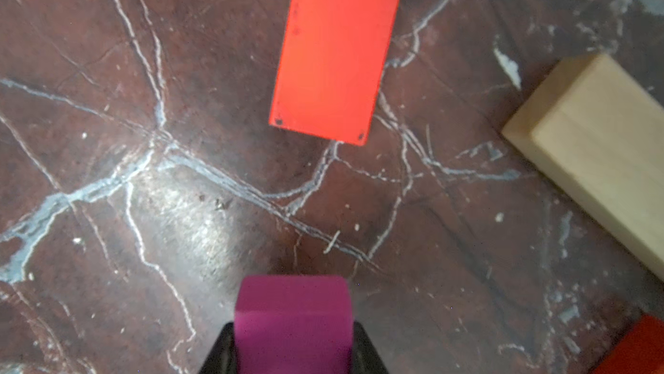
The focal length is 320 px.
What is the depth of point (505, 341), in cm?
11.9
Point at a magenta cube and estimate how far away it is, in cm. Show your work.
Position in the image: (293, 311)
Edges: (235, 345), (351, 345)
Span in pixels = 351 - 235 = 116 px
True span ≈ 2.9 cm
Depth = focal length · true span / span in pixels = 320 · 2.9 / 116 = 8.0 cm
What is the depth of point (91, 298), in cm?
12.0
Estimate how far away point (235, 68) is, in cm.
10.6
